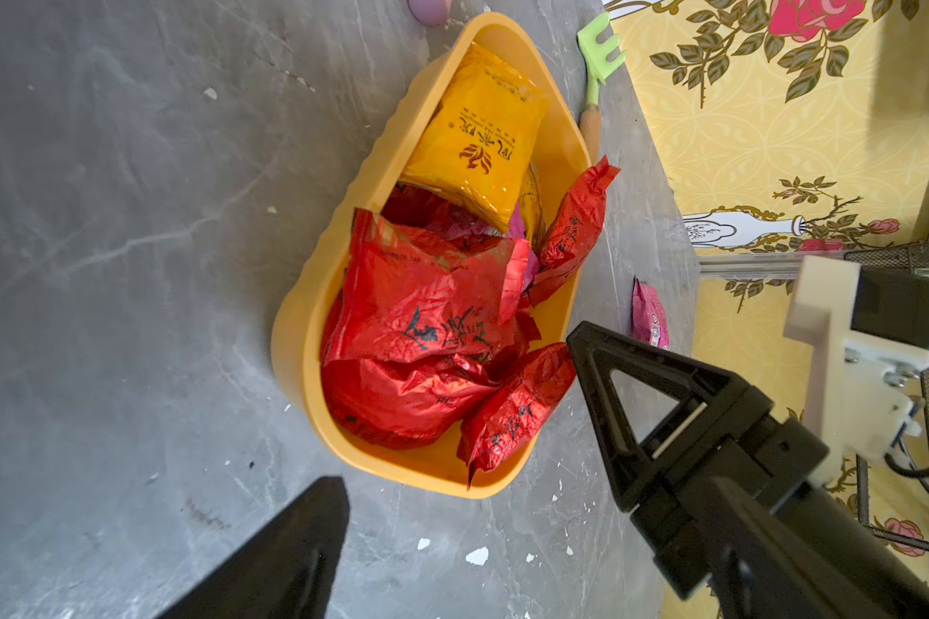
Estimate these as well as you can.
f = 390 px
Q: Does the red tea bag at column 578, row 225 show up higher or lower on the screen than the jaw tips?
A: higher
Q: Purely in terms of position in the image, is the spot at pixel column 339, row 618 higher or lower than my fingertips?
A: lower
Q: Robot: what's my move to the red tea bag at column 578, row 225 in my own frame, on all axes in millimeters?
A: 40 mm right, 5 mm up and 177 mm forward
